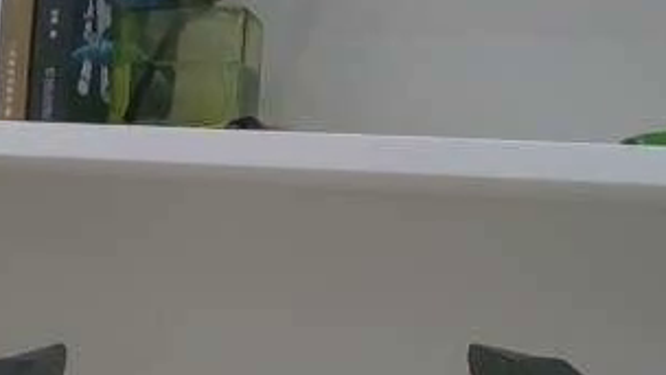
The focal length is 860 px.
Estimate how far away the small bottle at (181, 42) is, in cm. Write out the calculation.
True size ~ 9.2 cm
Endpoints: (116, 39), (258, 47)
Size in the image = sqrt((258 - 116)**2 + (47 - 39)**2) = 142 px
Distance = focal length * true size / size in the image = 860 * 9.2 / 142 = 55.7 cm
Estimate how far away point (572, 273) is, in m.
0.598
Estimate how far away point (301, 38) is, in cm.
65.2
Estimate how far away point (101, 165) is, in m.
0.461
